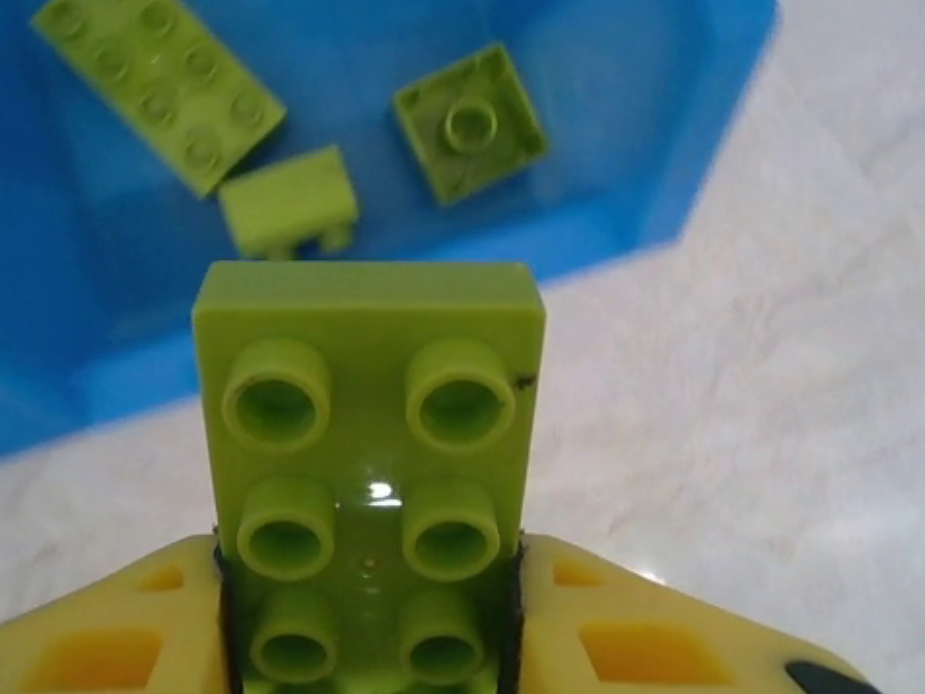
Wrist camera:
Query: If the image were cropped to keep only x >= width / 2, would the lime green lego @ column 117, row 22 be cut out?
Result: Yes.
Query: To swap the places of the lime green lego @ column 117, row 22 and the lime green rectangular plastic brick @ column 298, row 201, which way in the image must the lime green rectangular plastic brick @ column 298, row 201 move, left or right?
Result: Left.
